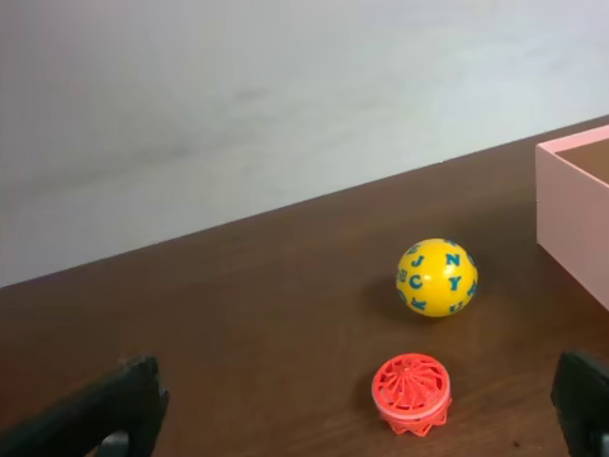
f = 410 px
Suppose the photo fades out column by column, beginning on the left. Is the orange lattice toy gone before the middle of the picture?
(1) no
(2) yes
1

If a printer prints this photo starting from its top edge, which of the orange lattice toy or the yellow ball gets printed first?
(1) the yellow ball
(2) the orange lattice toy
1

